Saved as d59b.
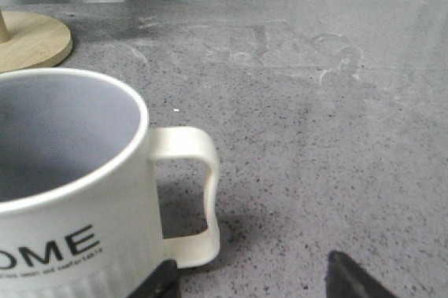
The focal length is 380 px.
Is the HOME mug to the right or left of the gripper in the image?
left
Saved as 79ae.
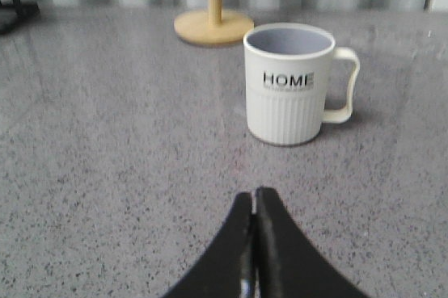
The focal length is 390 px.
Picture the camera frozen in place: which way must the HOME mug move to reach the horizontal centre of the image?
left
